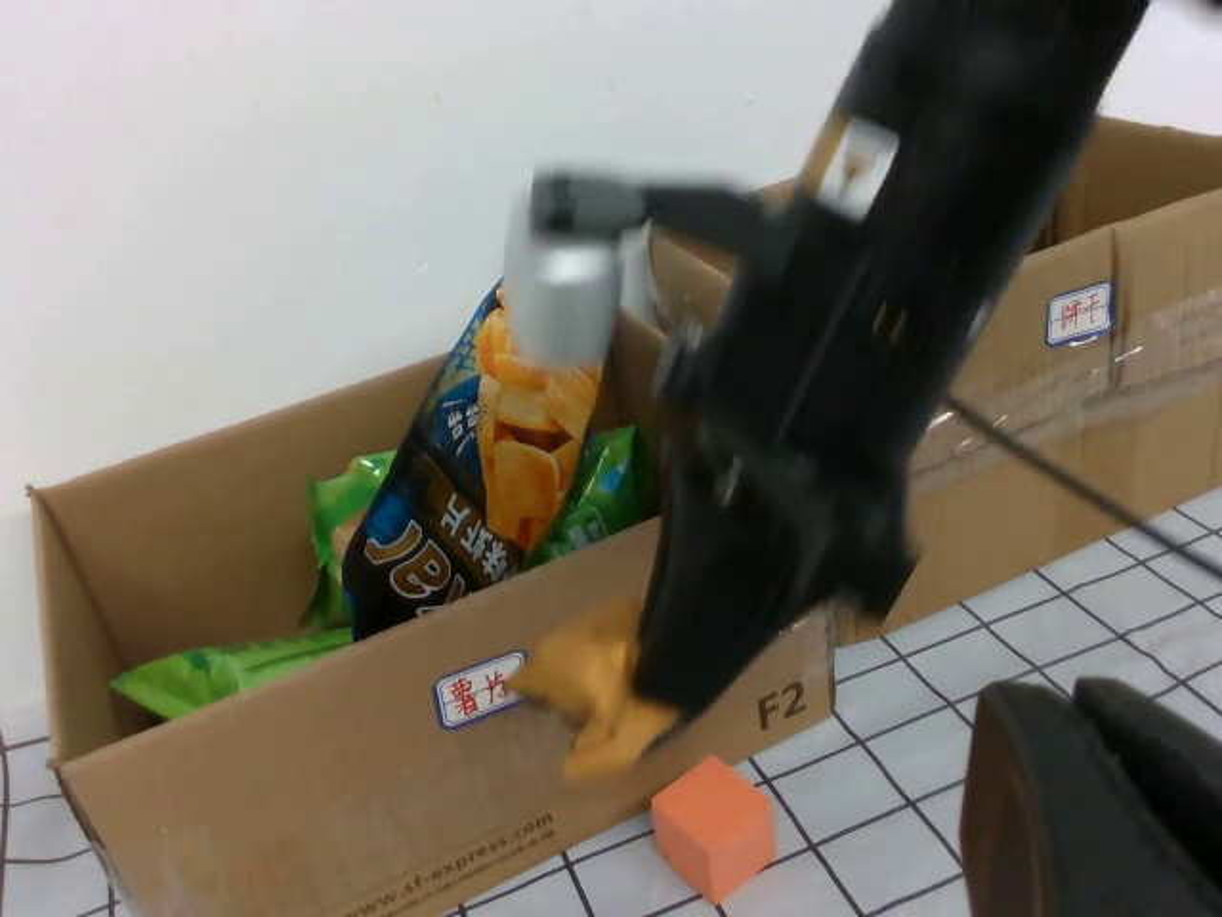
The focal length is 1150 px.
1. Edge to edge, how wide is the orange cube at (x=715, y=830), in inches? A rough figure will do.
Approximately 2 inches.
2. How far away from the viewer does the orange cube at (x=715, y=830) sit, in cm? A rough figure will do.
Approximately 47 centimetres.
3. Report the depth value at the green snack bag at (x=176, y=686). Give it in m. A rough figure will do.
Approximately 0.51 metres.
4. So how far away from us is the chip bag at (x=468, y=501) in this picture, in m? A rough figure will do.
Approximately 0.46 metres.
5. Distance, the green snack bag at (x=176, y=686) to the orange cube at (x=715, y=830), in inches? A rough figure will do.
Approximately 9 inches.
